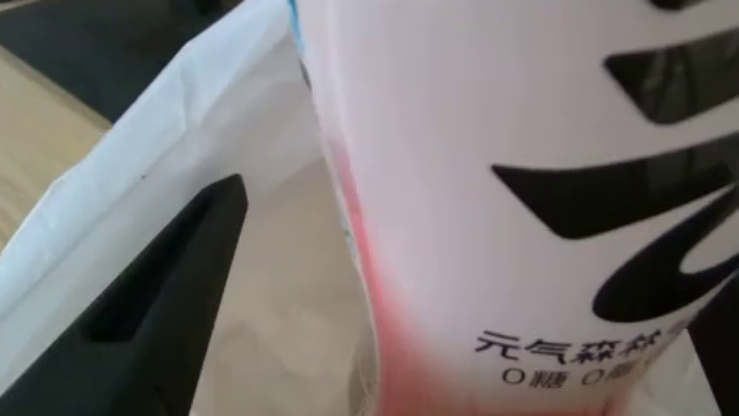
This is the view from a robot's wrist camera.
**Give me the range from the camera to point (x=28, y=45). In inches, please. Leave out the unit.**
15.0

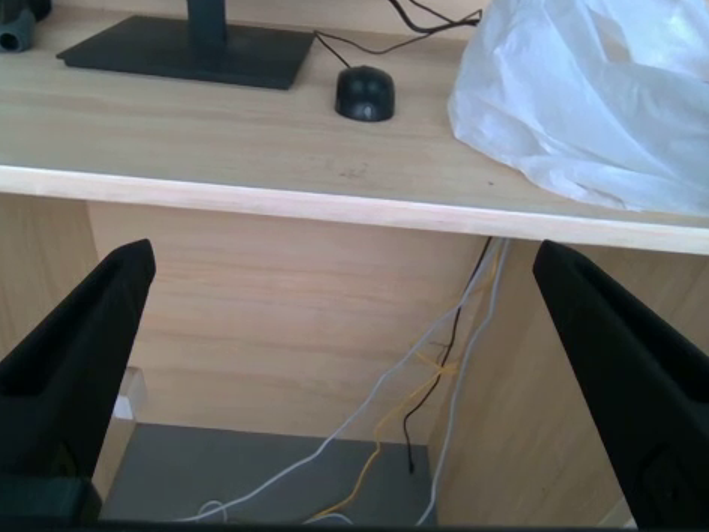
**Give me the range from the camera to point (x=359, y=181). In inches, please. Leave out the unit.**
12.5

